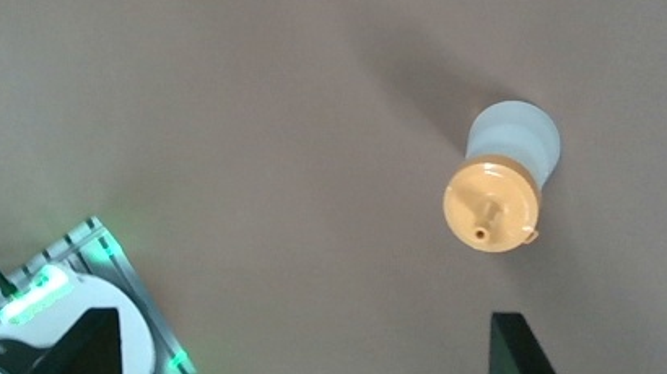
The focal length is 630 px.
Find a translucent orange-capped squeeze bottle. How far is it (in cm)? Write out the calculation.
Location: (490, 202)
Opposite edges: (462, 165), (542, 187)
Span in the image = √((542 - 462)² + (187 - 165)²) = 83 px
Actual span ≈ 4.8 cm
Depth = focal length × actual span / span in the image = 630 × 4.8 / 83 = 36.4 cm
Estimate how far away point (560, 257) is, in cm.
50.5
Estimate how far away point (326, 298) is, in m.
0.58
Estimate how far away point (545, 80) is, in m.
0.49
